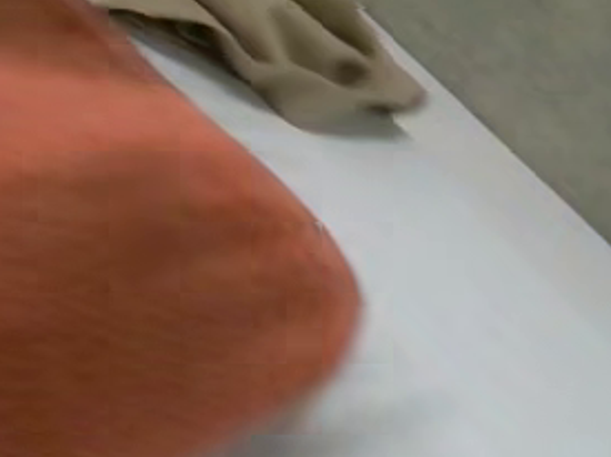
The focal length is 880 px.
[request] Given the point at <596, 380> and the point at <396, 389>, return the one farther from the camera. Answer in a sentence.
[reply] Of the point at <596, 380> and the point at <396, 389>, the more distant from the viewpoint is the point at <596, 380>.
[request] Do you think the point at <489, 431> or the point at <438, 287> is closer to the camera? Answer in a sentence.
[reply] The point at <489, 431> and the point at <438, 287> differ in depth, and the closer of them is the point at <489, 431>.
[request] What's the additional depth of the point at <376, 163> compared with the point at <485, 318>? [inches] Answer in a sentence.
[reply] The range offset of the point at <376, 163> beyond the point at <485, 318> is 3.0 inches.
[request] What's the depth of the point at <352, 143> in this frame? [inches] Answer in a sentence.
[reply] Along the camera's viewing axis, the point at <352, 143> is 19.5 inches out.
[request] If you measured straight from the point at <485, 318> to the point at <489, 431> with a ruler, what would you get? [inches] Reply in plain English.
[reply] Straight-line distance, the point at <485, 318> to the point at <489, 431>: 3.5 inches.
